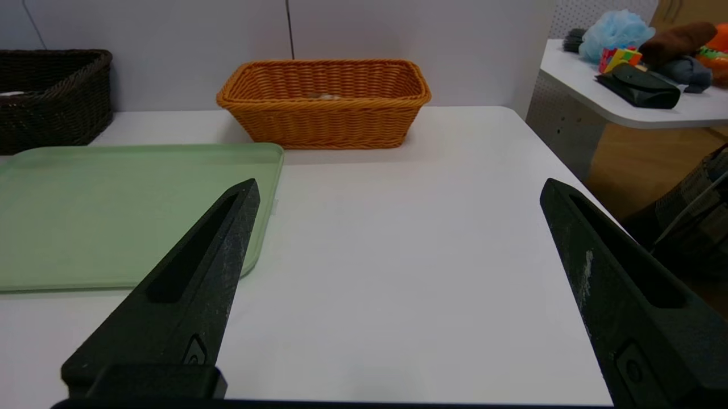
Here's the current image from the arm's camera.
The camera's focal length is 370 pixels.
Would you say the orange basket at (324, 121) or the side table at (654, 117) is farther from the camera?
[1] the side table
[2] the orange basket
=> [1]
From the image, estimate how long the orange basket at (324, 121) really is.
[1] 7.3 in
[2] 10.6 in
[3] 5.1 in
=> [2]
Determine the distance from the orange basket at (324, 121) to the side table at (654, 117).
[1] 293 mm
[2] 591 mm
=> [2]
